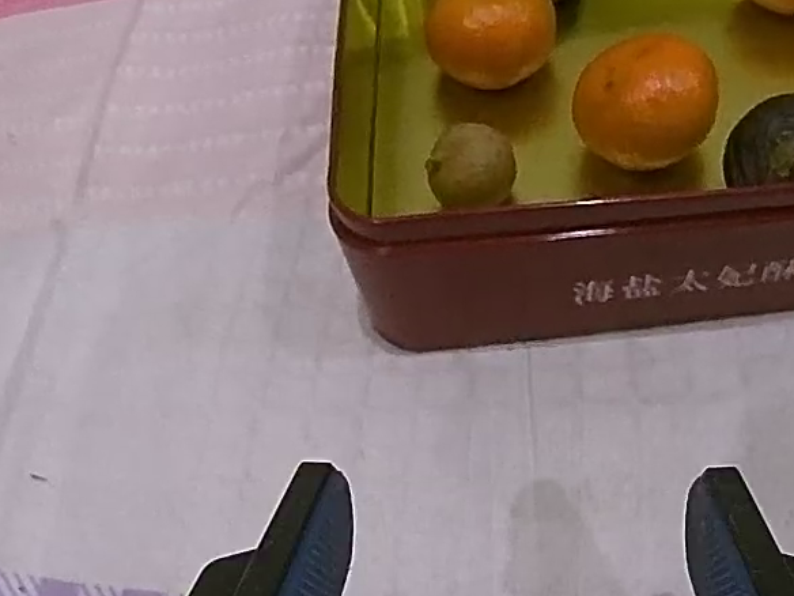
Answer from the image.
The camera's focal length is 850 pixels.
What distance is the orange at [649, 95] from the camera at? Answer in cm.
22.0 centimeters.

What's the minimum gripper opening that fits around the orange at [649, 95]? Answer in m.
0.040 meters.

